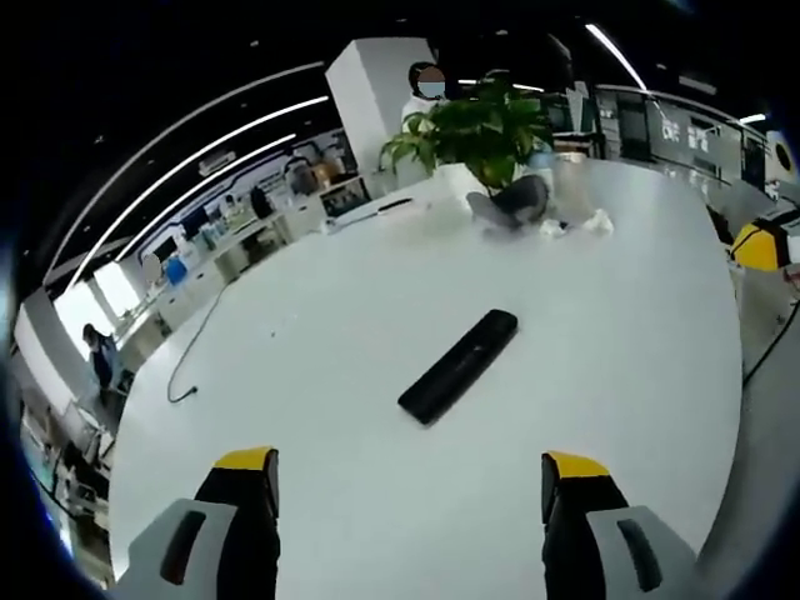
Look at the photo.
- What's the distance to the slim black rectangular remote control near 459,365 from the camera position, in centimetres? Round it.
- Around 25 cm
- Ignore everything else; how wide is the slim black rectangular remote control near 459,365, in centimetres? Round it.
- Around 4 cm
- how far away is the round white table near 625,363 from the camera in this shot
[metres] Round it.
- Around 0.19 m
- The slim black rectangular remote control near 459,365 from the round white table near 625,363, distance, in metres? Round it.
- Around 0.17 m
